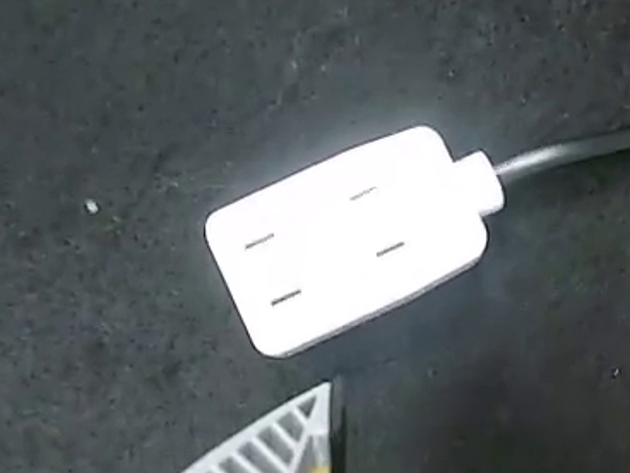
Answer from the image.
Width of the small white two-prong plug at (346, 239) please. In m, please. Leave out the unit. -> 0.03
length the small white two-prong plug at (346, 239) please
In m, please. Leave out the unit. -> 0.06
